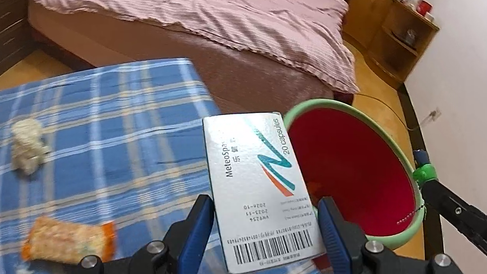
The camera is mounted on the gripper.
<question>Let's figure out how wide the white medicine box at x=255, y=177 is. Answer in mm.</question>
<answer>48 millimeters or so.</answer>
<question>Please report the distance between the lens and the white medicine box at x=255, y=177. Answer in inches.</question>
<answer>Estimated at 4.7 inches.</answer>
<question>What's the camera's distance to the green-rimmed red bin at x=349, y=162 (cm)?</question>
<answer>44.6 centimeters, roughly.</answer>
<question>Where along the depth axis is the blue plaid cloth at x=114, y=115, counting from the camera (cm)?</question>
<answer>It's 26.9 centimeters away.</answer>
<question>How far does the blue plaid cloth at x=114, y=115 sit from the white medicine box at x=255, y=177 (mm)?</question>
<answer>My estimate is 251 millimeters.</answer>
